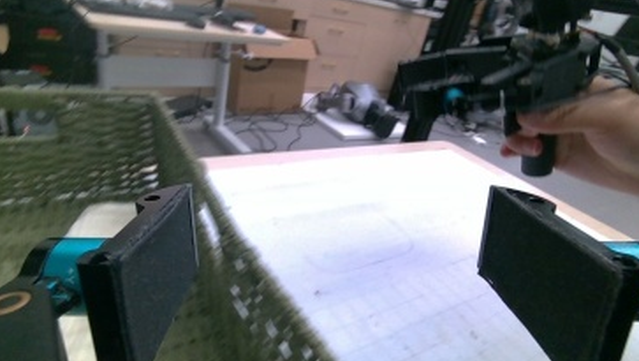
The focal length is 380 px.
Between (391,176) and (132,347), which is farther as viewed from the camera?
(391,176)

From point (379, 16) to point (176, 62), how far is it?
2034mm

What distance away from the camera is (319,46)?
307.6cm

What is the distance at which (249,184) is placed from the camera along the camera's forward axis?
50.2 centimetres

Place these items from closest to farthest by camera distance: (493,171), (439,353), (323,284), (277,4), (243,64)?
(439,353) < (323,284) < (493,171) < (243,64) < (277,4)

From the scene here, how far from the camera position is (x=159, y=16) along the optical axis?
1.507 metres

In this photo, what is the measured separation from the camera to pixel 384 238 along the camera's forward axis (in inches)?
17.94

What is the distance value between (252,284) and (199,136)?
2.069 meters

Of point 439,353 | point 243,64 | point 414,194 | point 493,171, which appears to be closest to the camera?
point 439,353

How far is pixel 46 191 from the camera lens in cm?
36.1

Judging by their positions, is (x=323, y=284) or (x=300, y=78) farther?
(x=300, y=78)

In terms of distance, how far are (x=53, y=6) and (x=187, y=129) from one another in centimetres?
122.5

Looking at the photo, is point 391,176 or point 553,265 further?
point 391,176

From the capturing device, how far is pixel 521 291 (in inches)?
3.48

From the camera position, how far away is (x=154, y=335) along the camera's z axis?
0.073 m

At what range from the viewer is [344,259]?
15.87 inches

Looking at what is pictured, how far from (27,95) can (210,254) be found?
0.728 feet

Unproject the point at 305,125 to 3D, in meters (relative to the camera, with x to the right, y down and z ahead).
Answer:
(-0.104, -0.387, 2.724)

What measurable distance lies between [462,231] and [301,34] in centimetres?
271.6

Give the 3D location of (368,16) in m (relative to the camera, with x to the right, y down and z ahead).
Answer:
(0.408, -1.369, 3.230)

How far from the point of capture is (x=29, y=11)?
7.317 ft

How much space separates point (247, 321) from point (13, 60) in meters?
2.927

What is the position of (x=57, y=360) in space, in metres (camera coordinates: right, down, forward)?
(-0.034, 0.023, 0.046)
